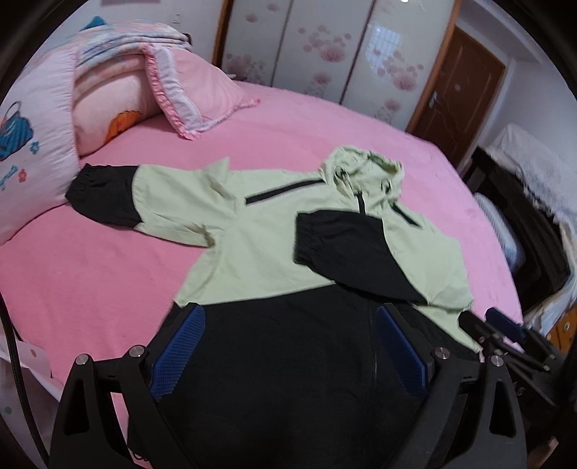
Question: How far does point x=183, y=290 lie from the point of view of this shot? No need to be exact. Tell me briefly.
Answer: Point x=183, y=290 sits 26 centimeters from the camera.

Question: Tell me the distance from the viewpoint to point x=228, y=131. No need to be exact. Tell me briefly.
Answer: In this image, the depth of point x=228, y=131 is roughly 64 centimeters.

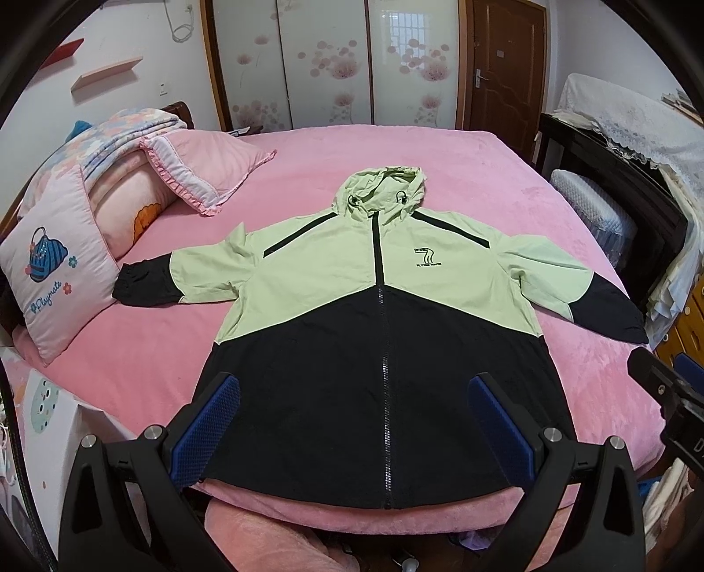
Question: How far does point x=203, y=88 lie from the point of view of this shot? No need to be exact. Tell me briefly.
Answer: Point x=203, y=88 sits 153 centimeters from the camera.

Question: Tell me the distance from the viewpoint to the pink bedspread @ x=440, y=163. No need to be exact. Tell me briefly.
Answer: In this image, the depth of the pink bedspread @ x=440, y=163 is roughly 89 centimeters.

